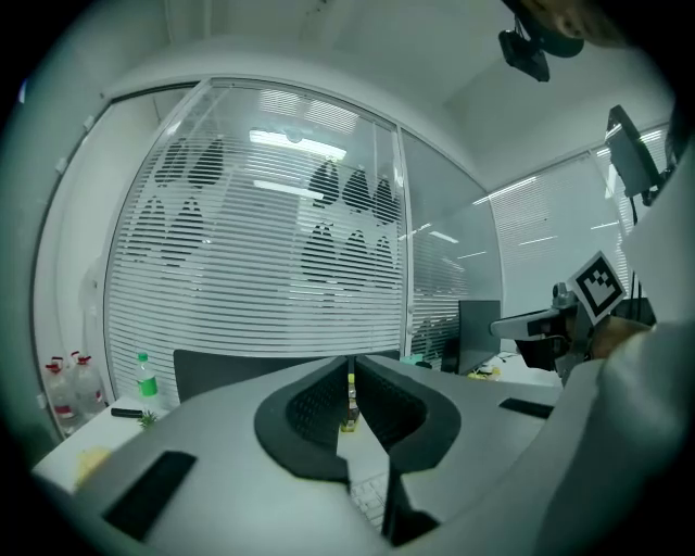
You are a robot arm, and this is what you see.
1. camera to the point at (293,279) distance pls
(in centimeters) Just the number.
56.8
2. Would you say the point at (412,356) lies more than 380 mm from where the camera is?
Yep
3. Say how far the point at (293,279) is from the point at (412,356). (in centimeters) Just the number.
59.5
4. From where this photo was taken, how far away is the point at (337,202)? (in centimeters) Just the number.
67.5
